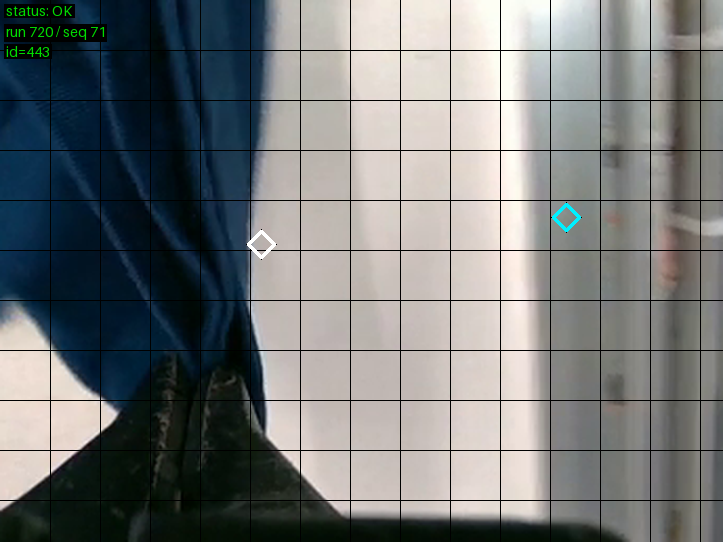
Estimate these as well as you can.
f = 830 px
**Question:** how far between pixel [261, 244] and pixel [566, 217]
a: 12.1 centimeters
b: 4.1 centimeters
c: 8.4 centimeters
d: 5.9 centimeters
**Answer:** c

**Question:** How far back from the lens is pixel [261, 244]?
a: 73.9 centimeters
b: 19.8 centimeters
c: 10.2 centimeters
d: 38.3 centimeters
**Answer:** b

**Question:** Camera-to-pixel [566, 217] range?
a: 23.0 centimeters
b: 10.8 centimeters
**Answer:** a

